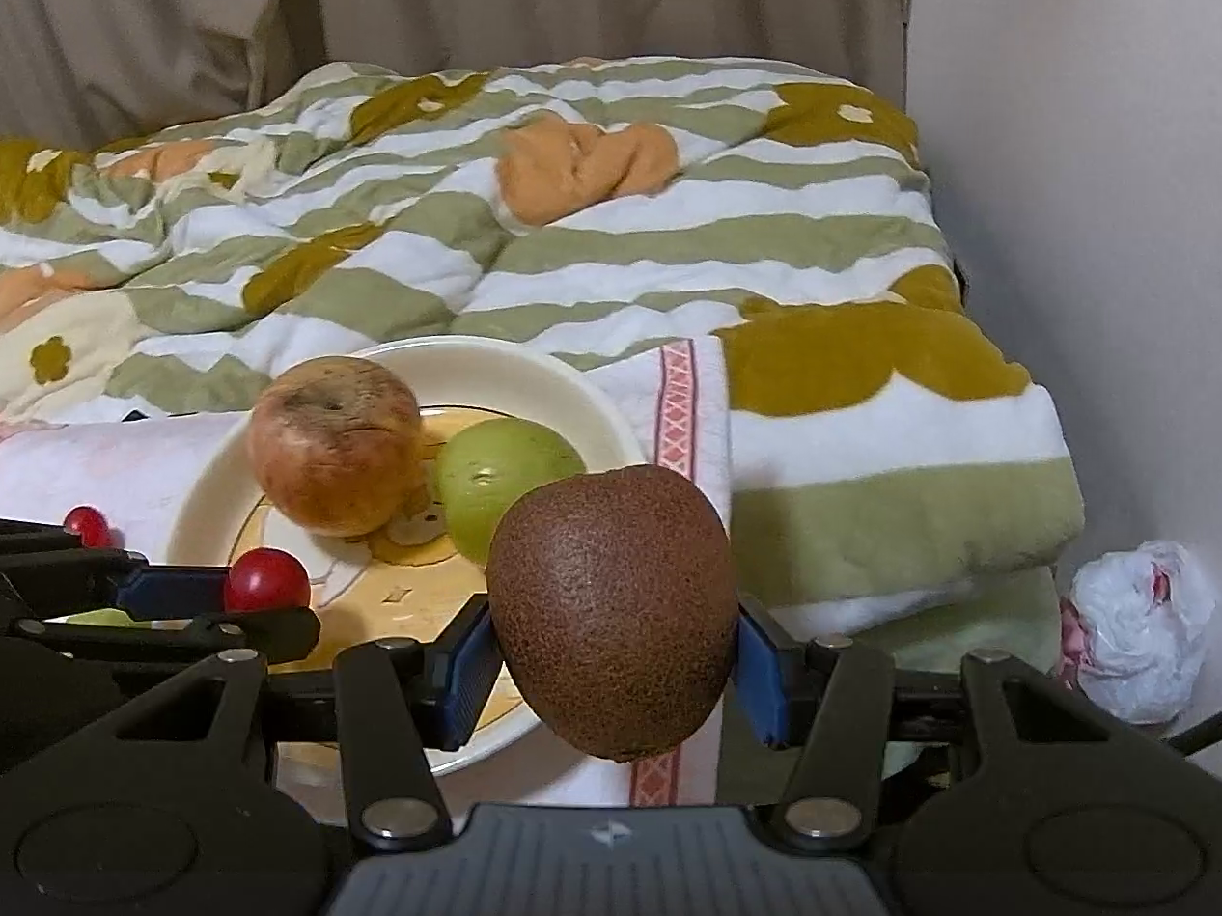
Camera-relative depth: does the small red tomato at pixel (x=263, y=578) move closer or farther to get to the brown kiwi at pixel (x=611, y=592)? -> closer
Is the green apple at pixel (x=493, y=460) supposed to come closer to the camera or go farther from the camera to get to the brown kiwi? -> closer
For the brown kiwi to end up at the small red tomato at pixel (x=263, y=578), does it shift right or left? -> left
